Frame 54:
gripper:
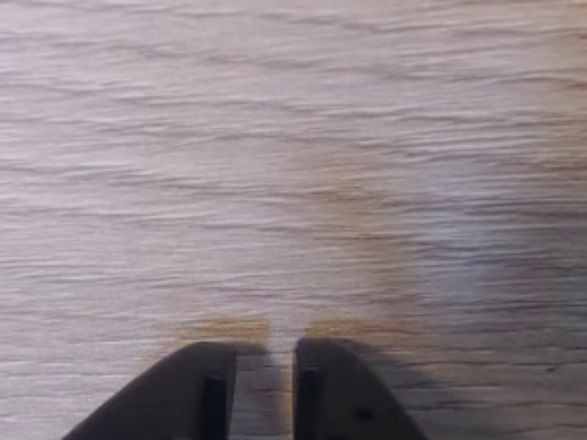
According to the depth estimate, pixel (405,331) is 4.9 inches from the camera.
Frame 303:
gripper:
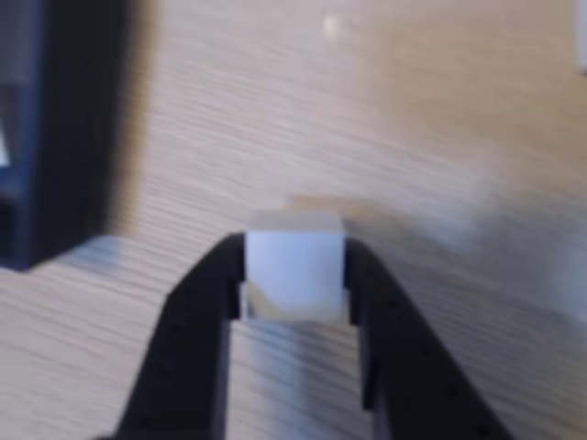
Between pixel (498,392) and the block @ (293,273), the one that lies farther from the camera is pixel (498,392).
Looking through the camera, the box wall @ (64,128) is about 4.9 inches away.
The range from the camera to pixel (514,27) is 5.0 inches.
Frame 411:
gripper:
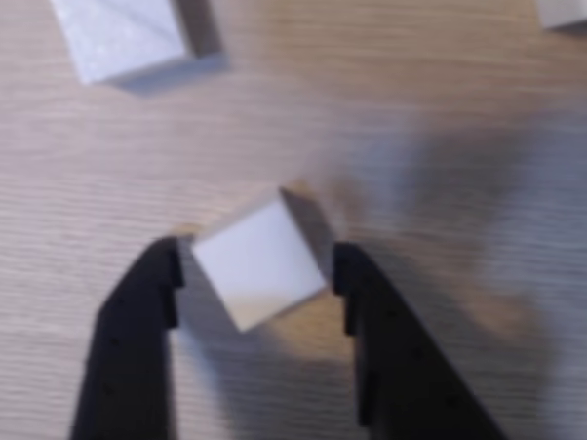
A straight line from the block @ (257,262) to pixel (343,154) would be 1.6 inches long.
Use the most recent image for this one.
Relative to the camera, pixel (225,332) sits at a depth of 5.2 inches.
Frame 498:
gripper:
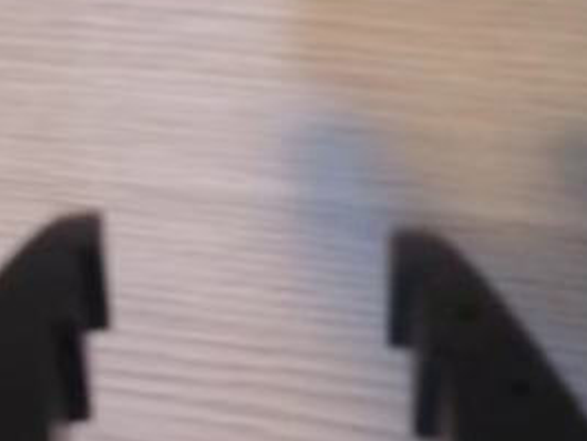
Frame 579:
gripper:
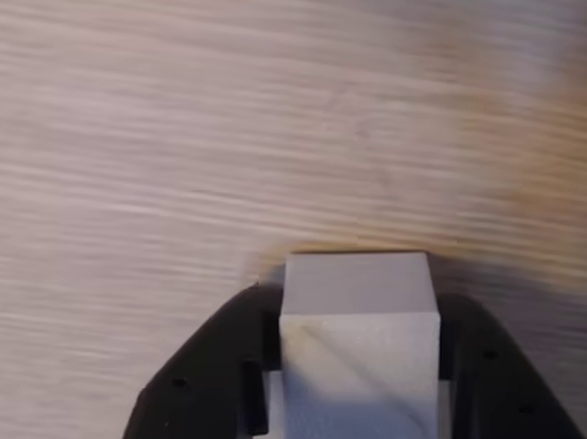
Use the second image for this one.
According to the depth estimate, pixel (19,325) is 6.4 inches from the camera.
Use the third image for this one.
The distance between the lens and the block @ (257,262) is 4.4 inches.
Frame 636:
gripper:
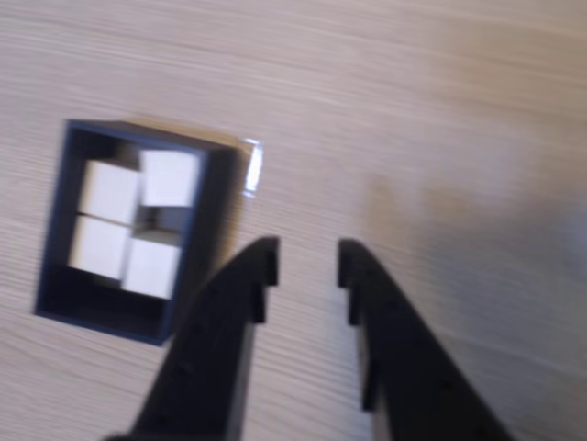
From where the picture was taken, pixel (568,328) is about 7.3 inches away.
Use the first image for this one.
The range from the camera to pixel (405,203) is 4.8 inches.
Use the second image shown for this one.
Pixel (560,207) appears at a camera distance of 5.1 inches.
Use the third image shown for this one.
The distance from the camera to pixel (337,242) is 4.9 inches.
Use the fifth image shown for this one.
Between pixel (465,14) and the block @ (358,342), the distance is 2.3 inches.
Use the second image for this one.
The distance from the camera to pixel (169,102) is 5.7 inches.
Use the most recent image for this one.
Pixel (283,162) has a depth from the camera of 7.2 inches.
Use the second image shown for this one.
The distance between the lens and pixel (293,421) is 6.0 inches.
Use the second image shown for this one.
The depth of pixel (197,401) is 2.7 inches.
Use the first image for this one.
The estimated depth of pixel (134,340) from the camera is 4.8 inches.
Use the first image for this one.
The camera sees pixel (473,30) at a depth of 4.6 inches.
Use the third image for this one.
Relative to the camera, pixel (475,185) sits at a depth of 5.1 inches.
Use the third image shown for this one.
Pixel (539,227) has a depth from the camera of 5.2 inches.
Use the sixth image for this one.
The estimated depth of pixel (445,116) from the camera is 7.0 inches.
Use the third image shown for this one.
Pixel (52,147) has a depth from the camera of 4.5 inches.
